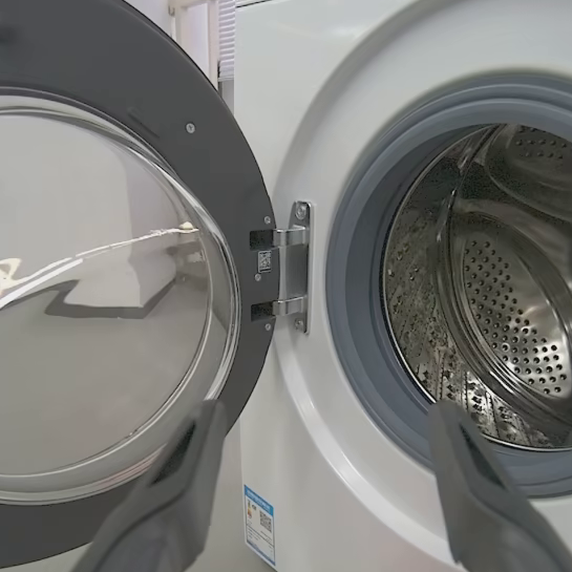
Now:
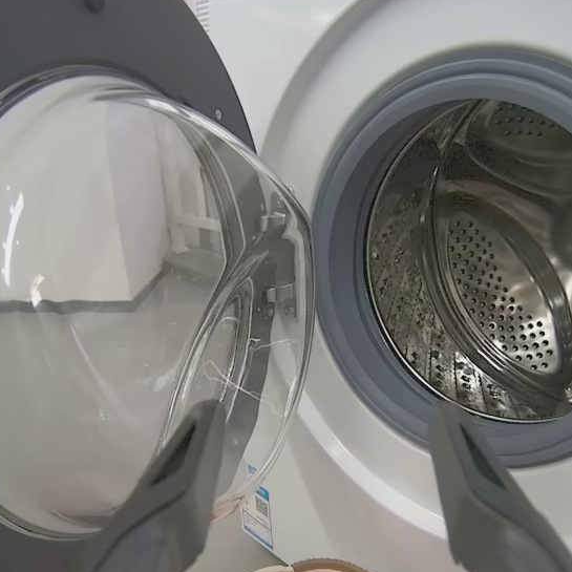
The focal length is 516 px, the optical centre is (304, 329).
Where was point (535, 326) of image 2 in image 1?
[549, 350]
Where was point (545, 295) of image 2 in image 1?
[560, 319]
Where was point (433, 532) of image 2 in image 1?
[438, 557]
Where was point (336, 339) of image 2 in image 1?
[348, 354]
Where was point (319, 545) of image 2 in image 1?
[323, 565]
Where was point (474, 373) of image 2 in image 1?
[486, 394]
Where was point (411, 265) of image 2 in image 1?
[426, 283]
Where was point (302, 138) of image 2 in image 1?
[324, 153]
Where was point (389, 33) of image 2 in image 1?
[418, 53]
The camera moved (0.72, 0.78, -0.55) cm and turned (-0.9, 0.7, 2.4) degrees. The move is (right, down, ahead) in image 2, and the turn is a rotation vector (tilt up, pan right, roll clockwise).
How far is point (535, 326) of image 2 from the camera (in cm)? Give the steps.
Same point in image 1: (549, 350)
Lens distortion: small
Corrected for the turn = (549, 350) rotated by (0.9, -0.7, -2.4) degrees = (542, 332)
Disparity in x = 542 - 535 = 7 px, too small to triangulate
Estimated depth: about 73.2 cm
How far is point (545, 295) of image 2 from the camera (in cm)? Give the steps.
Same point in image 1: (560, 319)
Lens distortion: small
Corrected for the turn = (560, 319) rotated by (0.9, -0.7, -2.4) degrees = (552, 300)
Disparity in x = 552 - 545 = 7 px, too small to triangulate
Estimated depth: about 71.2 cm
